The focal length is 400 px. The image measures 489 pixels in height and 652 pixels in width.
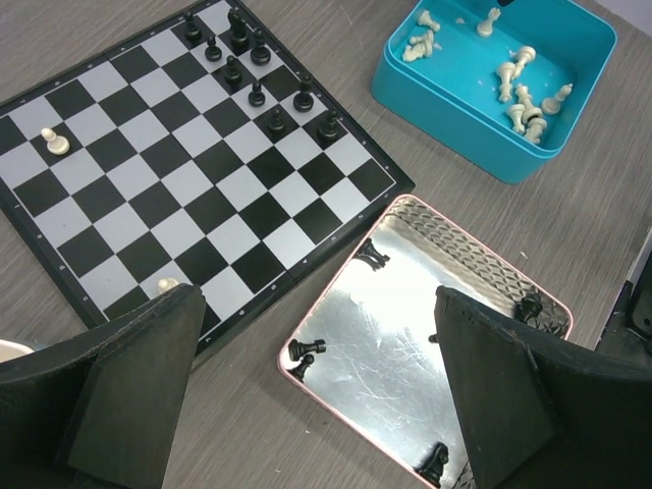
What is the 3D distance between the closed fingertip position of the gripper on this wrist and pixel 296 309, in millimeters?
189

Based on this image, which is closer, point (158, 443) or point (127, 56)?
point (158, 443)

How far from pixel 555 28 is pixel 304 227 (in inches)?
13.93

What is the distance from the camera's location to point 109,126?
0.342 metres

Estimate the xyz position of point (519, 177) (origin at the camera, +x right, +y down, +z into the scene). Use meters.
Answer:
(0.184, -0.066, 0.382)

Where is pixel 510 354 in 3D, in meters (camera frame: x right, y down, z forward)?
(0.042, 0.025, 0.091)

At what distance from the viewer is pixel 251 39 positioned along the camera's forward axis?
386 mm

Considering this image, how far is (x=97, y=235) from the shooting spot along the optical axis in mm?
314

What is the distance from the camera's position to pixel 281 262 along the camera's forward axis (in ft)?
1.072

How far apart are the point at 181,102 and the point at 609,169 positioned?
1.428ft

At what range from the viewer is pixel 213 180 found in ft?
1.113

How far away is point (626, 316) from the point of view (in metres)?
0.370

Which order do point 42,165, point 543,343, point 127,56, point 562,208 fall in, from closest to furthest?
point 543,343 → point 42,165 → point 127,56 → point 562,208

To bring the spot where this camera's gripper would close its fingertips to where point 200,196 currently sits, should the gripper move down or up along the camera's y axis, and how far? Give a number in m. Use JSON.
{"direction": "up", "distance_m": 0.060}

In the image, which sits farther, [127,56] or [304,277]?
[127,56]

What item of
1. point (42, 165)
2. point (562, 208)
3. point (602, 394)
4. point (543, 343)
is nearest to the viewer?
point (602, 394)

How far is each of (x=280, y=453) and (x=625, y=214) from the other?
0.402m

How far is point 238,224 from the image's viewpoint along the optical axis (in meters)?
0.331

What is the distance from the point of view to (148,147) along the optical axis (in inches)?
13.40

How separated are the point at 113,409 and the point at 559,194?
1.413ft

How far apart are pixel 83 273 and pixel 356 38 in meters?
0.347

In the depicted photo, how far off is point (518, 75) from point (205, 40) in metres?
0.328

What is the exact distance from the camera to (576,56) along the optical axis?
0.431 metres

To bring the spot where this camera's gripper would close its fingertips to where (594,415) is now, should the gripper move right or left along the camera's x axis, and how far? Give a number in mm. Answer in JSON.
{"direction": "right", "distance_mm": 46}

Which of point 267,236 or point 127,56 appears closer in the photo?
point 267,236

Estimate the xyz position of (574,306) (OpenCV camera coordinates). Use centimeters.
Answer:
(22.9, 5.5, 36.7)

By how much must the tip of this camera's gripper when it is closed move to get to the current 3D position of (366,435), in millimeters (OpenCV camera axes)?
(31, 116, 133)
